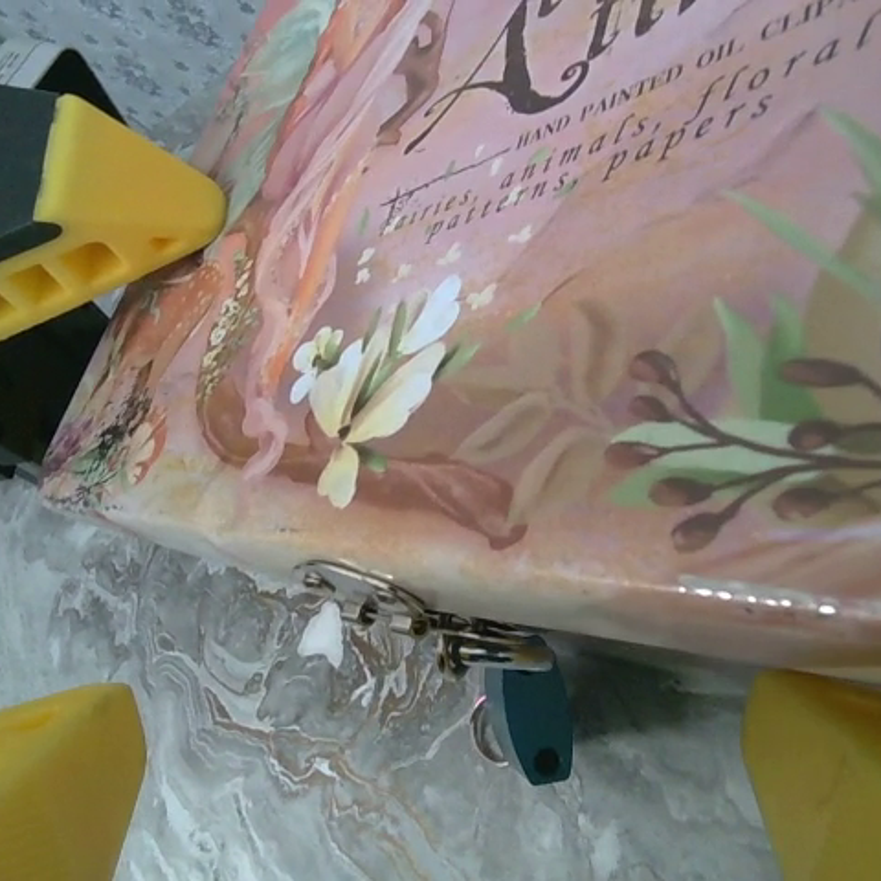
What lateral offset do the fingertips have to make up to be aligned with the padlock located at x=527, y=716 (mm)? Right: 15 mm
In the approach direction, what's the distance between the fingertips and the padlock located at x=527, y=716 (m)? About 0.020 m
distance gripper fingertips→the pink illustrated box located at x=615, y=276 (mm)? About 59 mm
